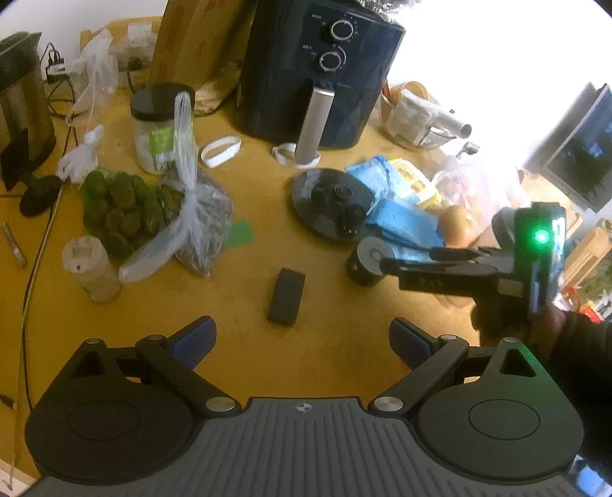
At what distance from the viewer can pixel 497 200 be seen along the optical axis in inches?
15.99

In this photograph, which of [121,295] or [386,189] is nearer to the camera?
[121,295]

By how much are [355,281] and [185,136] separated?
279 mm

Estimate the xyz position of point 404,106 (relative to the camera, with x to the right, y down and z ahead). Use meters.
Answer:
(0.200, -0.316, 0.458)

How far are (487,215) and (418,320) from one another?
254mm

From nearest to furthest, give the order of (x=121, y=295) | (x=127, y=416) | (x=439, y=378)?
1. (x=127, y=416)
2. (x=439, y=378)
3. (x=121, y=295)

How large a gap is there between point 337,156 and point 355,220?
0.576ft

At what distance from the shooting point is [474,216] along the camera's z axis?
0.426m

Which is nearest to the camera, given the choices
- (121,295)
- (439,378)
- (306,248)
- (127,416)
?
(127,416)

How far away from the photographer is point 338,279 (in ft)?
1.147

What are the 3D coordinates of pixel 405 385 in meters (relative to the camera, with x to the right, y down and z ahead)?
(0.028, 0.032, 0.069)

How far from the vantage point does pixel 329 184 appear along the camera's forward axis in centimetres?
40.7

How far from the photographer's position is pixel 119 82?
39.2cm

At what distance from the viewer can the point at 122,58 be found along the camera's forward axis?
0.336 meters

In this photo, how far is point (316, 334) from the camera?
1.004 ft

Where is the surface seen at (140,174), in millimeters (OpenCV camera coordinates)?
(-229, -133, 335)

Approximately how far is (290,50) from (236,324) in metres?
0.360

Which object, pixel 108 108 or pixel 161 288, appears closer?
pixel 161 288

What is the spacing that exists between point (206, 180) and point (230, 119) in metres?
0.186

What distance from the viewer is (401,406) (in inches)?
2.40

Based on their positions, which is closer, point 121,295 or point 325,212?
point 121,295

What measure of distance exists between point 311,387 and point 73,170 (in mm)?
406

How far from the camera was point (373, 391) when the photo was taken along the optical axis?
292mm
